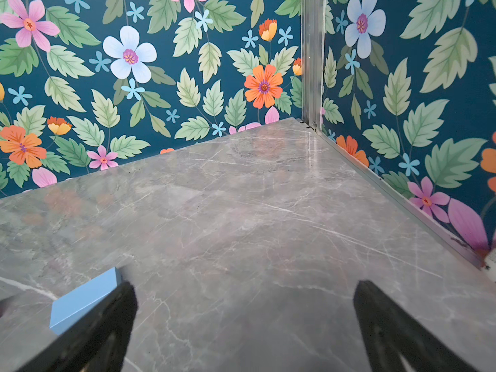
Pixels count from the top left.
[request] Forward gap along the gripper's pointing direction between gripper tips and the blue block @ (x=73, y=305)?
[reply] 3 inches.
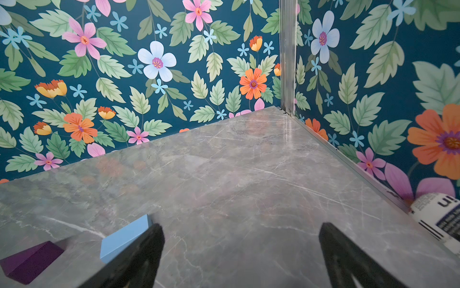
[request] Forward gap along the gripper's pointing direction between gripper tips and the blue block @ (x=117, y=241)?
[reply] 3 inches.
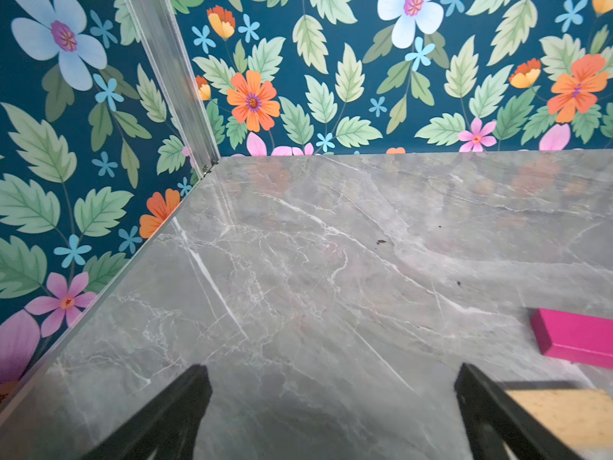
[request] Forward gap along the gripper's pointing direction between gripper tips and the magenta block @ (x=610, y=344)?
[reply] 2 inches.
